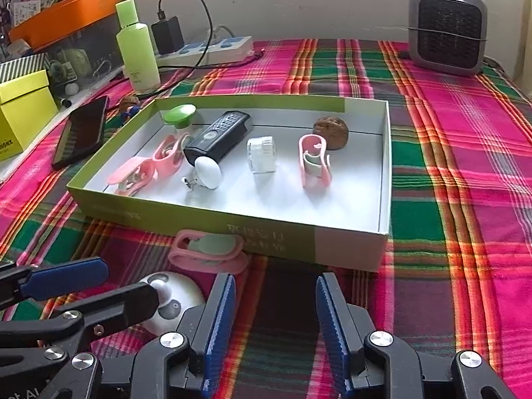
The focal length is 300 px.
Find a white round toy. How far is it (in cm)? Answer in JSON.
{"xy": [177, 292], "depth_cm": 15.6}
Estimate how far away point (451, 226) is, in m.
0.18
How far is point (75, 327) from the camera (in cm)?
9.1
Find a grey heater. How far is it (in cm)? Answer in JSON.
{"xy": [448, 17], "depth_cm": 30.3}
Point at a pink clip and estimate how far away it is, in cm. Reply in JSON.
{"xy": [314, 161], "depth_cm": 22.6}
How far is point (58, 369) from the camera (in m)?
0.07
